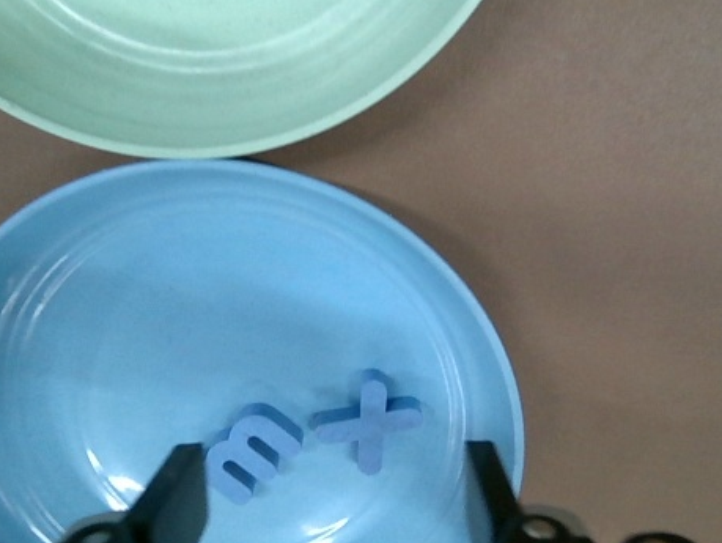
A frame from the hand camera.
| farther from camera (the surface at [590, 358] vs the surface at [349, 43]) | The surface at [590, 358]. |
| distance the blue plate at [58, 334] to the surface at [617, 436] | 20.2 cm. |
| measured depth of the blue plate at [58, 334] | 21.1 cm. |
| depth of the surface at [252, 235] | 19.6 cm. |
